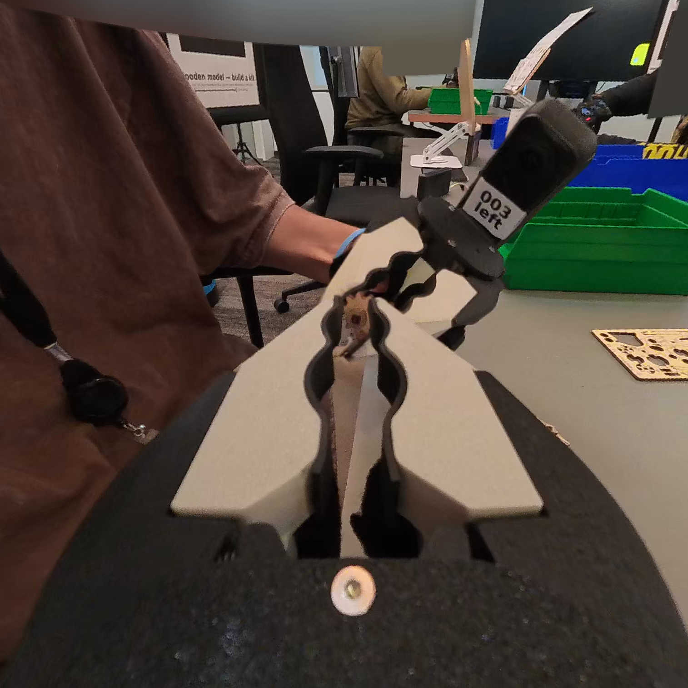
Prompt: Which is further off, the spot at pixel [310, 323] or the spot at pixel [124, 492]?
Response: The spot at pixel [310, 323] sits farther back.

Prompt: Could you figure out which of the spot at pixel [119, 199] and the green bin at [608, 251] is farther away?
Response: The green bin at [608, 251] is the farther one.

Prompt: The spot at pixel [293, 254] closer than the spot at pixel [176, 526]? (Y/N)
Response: N

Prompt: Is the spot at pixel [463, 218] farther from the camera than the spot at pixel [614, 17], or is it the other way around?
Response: the spot at pixel [614, 17]

